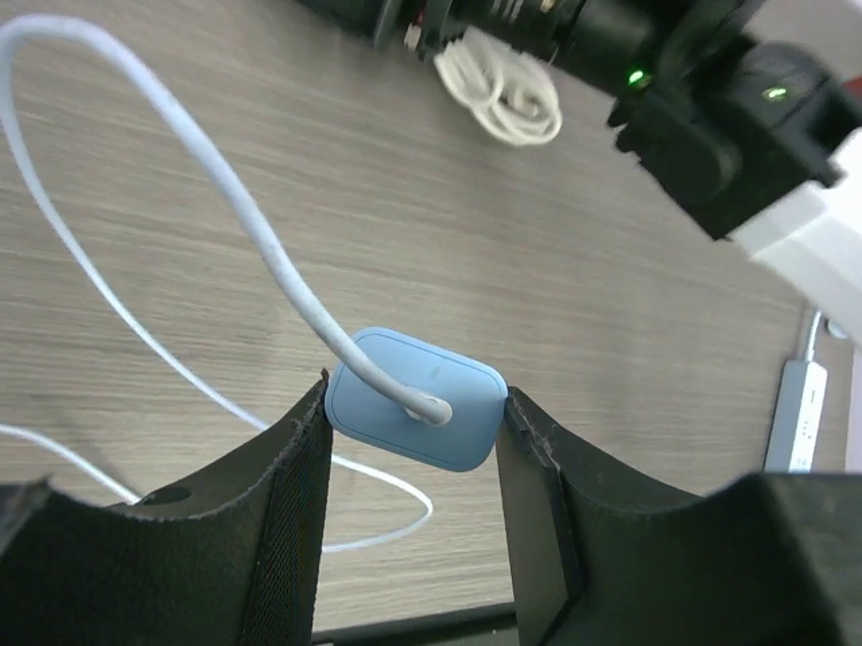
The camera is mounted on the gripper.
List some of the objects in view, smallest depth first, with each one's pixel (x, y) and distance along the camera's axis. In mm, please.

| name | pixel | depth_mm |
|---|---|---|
| coiled white cable | [508, 92] | 379 |
| white power strip | [800, 399] | 569 |

